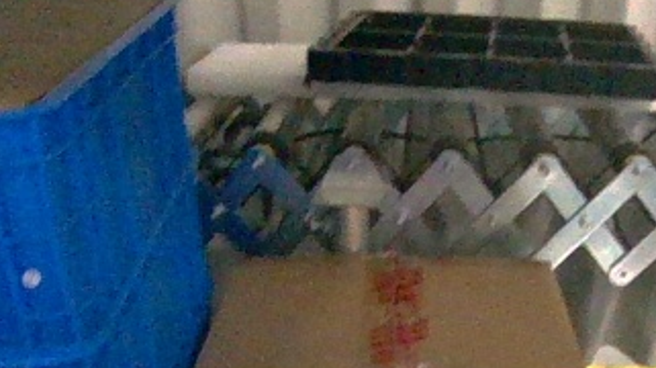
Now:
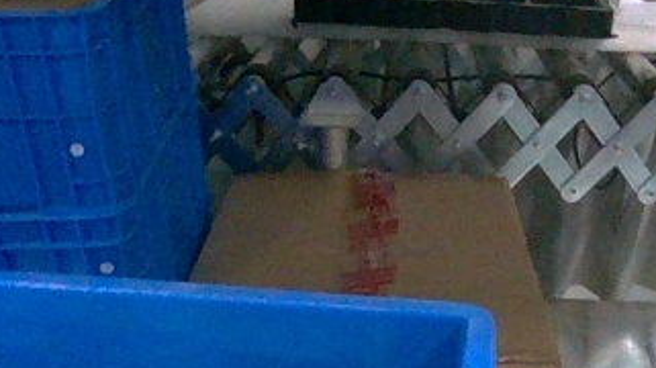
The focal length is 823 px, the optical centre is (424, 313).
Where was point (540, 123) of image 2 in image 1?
[587, 199]
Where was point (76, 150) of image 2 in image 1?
[30, 278]
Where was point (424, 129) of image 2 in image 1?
[453, 204]
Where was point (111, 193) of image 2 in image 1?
[76, 330]
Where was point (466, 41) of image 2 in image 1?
[499, 102]
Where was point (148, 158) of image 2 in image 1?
[128, 271]
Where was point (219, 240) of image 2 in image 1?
[218, 346]
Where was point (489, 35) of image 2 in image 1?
[525, 96]
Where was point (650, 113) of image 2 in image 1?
out of view
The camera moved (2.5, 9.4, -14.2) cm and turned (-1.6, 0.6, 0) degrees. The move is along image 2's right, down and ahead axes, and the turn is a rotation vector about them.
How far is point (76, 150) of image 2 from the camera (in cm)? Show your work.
Match in image 1: (30, 278)
Lens distortion: small
Corrected for the turn = (30, 278) rotated by (1.6, -0.6, 0) degrees = (19, 255)
Parallax in y = 255 − 150 = 105 px
Pixels from centre = 255 − 313 = -58 px
Depth = (focal length × move down − pixels from centre × move ahead) / parallax = (823 × 9.4 − (-58) × (-14.2)) / 105 = (7736.2 − 823.6) / 105 = 6912.6 / 105 = 65.8 cm
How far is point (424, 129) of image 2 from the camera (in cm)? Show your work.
Match in image 1: (453, 204)
Lens distortion: small
Corrected for the turn = (453, 204) rotated by (1.6, -0.6, 0) degrees = (444, 181)
Parallax in y = 181 − 129 = 52 px
Pixels from centre = 181 − 313 = -132 px
Depth = (focal length × move down − pixels from centre × move ahead) / parallax = (823 × 9.4 − (-132) × (-14.2)) / 52 = (7736.2 − 1874.4) / 52 = 5861.8 / 52 = 112.7 cm
